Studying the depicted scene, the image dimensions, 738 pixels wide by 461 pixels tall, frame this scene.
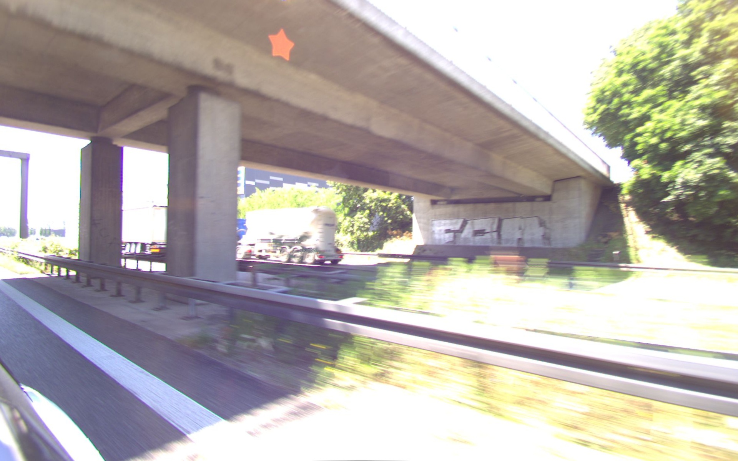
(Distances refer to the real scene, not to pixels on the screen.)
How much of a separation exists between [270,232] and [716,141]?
80.2 ft

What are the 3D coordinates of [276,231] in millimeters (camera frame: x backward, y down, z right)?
(-6005, 42, -1356)

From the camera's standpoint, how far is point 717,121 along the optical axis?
20.1 meters

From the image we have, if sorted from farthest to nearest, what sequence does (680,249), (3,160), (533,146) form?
(3,160)
(680,249)
(533,146)

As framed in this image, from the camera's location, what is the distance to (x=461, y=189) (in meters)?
31.5

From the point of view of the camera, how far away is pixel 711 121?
20018mm

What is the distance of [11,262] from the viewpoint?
18017 millimetres

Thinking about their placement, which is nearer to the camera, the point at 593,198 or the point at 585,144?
the point at 585,144

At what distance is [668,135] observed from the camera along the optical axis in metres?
20.8

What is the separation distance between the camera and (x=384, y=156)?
20631 millimetres

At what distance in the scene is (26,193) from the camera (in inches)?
1017

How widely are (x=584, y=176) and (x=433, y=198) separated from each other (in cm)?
1061

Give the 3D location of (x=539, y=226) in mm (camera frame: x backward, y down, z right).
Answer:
(-27182, -191, 12503)

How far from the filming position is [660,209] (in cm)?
2631

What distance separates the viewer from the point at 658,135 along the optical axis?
21575 millimetres

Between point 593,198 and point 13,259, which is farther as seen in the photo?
point 593,198

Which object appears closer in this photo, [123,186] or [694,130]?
[123,186]

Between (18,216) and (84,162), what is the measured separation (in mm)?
17722

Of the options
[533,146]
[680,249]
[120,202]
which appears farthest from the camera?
[680,249]

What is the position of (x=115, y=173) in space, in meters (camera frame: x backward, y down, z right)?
(-13.78, -1.95, -8.92)

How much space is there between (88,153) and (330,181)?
41.4 feet

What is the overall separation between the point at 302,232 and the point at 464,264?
2.63 meters

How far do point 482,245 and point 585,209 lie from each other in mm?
7439
